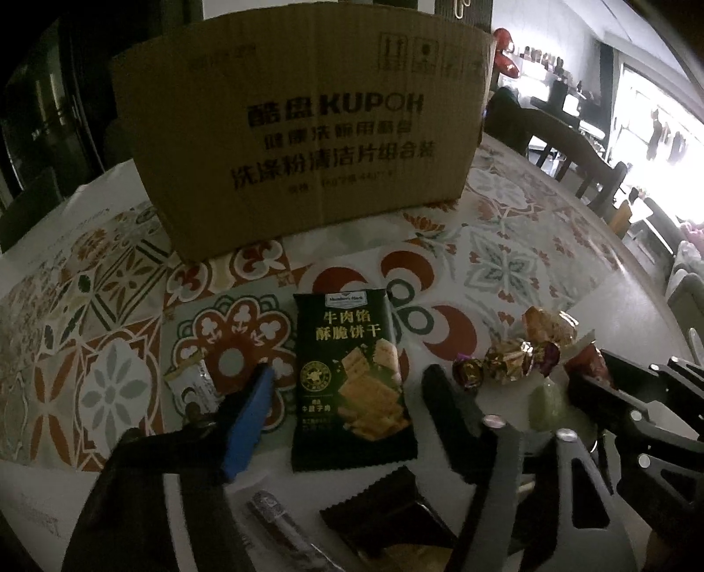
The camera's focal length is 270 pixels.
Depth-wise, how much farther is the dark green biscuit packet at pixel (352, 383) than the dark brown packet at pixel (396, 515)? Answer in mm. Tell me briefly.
Roughly 35mm.

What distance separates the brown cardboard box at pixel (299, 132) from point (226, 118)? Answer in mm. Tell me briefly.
Close to 40mm.

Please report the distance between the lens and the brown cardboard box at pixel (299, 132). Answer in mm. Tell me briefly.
Roughly 123mm.

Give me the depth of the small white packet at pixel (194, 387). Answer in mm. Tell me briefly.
Estimated at 108mm.

